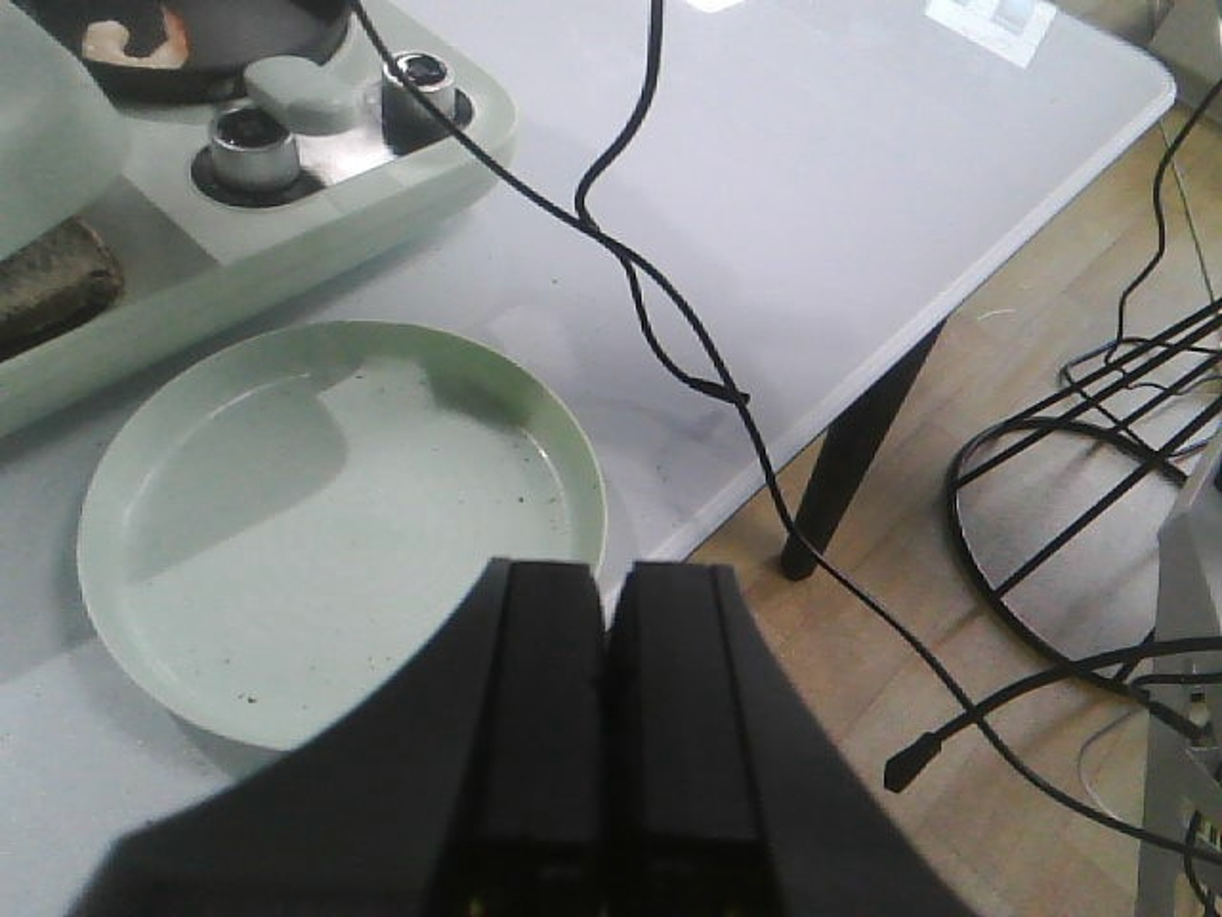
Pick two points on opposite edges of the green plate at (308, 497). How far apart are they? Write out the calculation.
Physical size ≈ 18.4 cm
Edge pixels: (104, 639), (537, 381)
Apparent size = √((537 − 104)² + (639 − 381)²) = 504 px
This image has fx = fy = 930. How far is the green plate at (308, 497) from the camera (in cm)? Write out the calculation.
Depth = focal length × physical size / apparent size = 930 × 18.4 / 504 = 34.0 cm
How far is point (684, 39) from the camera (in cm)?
63.3
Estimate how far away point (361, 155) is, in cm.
41.4
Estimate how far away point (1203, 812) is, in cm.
47.5
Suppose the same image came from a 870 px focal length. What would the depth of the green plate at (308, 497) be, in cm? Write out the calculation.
Depth = focal length × physical size / apparent size = 870 × 18.4 / 504 = 31.8 cm
